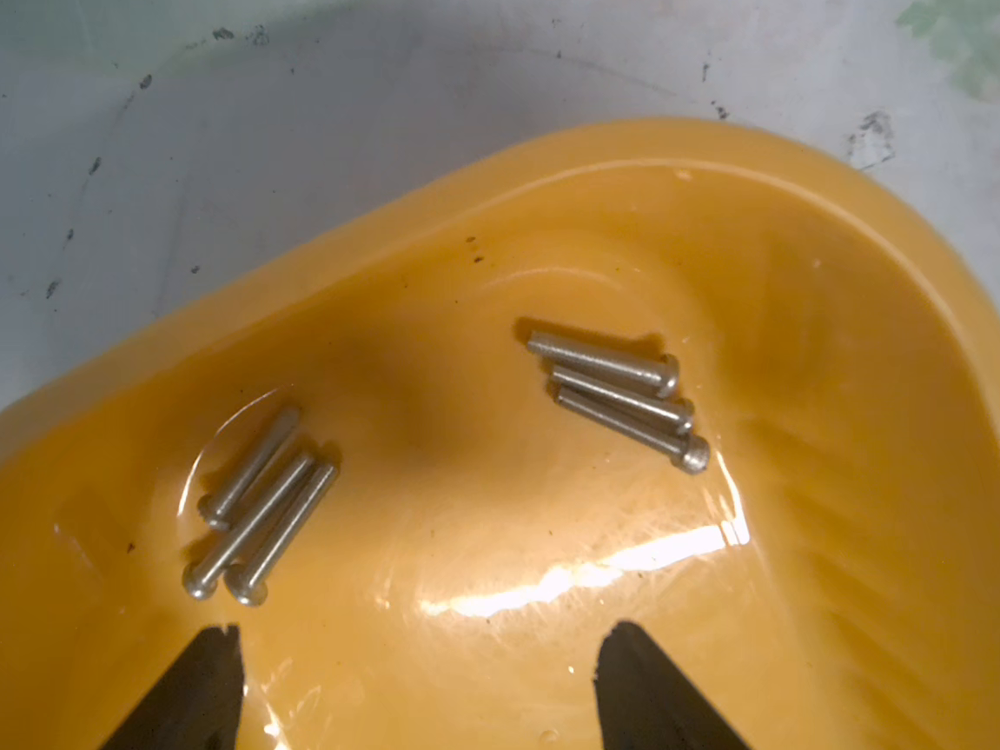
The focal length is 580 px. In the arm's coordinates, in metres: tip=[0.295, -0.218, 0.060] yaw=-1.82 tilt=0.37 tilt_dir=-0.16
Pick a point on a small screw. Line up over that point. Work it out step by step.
Small screw: pixel (688, 451)
Going straight down, the gripper lands at: (424, 504)
Gap right in the picture: about 0.062 m
Gap up in the picture: about 0.014 m
Picture right, in the arm's axes = (cos(yaw), sin(yaw)) = (cos(-1.82), sin(-1.82)) = (-0.247, -0.969)
Picture up, in the arm's axes = (-sin(yaw), cos(yaw)) = (0.969, -0.247)
Move = gap right * picture right + gap up * picture up = 0.062 * (-0.247, -0.969) + 0.014 * (0.969, -0.247) = (-0.002, -0.064) m
New position = tip + move = (0.295, -0.218) + (-0.002, -0.064) = (0.293, -0.282) m
Distance to move = sqrt((-0.002)^2 + (-0.064)^2) = 0.064 m
Lined up to begin with (within 0.02 m)? 0.064 >= 0.02, so no
